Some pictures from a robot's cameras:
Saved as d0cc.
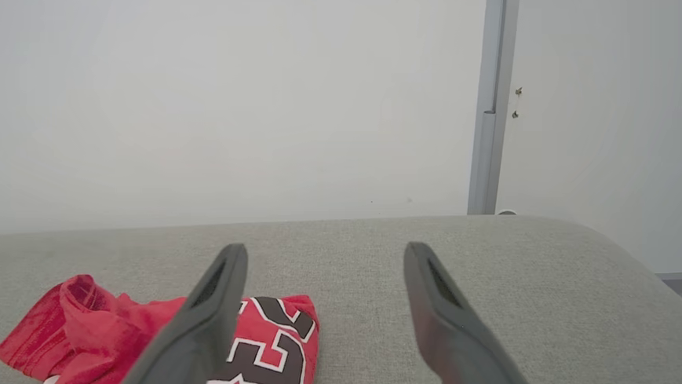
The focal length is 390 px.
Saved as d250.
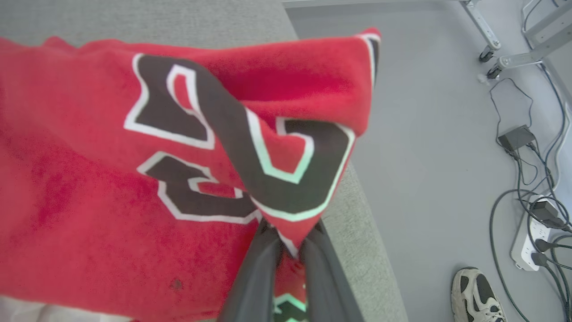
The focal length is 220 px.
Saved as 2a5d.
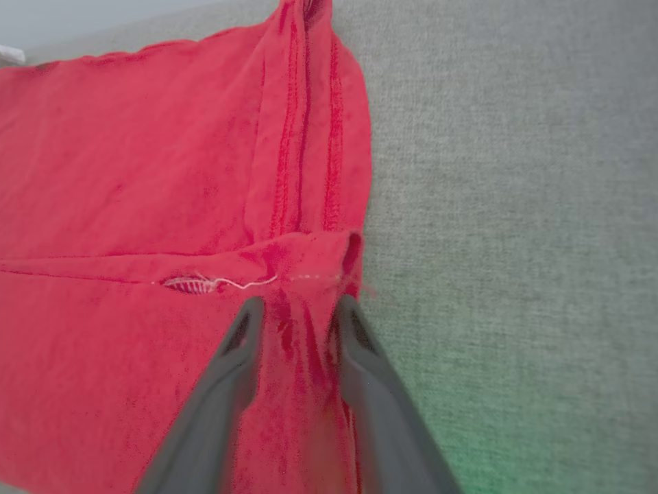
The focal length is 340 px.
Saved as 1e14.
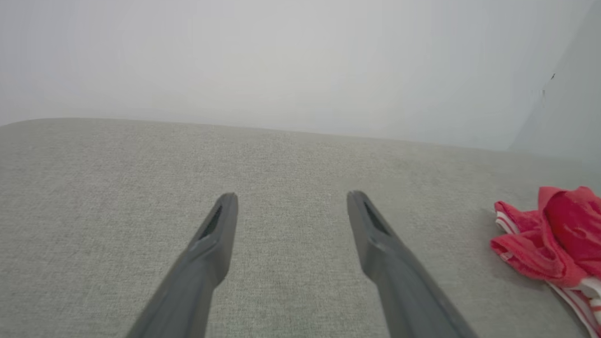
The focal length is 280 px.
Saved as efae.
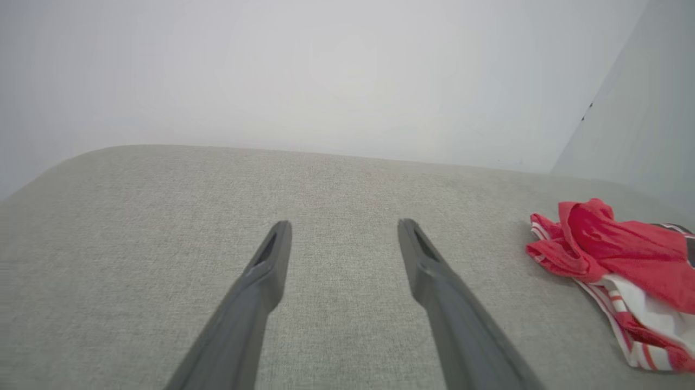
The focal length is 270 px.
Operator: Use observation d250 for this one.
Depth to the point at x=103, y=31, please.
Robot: 18.7 cm
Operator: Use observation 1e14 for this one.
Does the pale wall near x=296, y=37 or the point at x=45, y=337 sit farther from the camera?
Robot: The pale wall near x=296, y=37
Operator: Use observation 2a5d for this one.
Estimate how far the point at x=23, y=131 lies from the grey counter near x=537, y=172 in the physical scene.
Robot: 27.0 cm
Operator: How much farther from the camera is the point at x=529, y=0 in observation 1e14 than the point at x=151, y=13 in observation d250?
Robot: 31.1 cm
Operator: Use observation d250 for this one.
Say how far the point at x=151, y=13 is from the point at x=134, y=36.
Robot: 3.8 cm
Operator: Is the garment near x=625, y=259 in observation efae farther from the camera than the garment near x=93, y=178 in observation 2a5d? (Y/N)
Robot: Y
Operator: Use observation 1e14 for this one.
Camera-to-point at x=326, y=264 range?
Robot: 21.2 cm
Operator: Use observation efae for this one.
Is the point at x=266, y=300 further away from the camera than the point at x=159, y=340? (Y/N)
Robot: N
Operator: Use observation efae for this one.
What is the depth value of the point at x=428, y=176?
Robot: 40.4 cm
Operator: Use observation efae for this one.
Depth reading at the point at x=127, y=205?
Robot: 27.8 cm
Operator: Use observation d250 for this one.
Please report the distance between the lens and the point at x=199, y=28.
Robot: 21.0 cm
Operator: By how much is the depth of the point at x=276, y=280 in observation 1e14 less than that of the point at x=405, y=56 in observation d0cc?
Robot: 40.7 cm
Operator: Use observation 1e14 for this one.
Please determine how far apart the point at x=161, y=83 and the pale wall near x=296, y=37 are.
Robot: 26.3 cm
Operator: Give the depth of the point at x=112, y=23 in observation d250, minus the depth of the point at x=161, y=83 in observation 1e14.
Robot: -30.9 cm
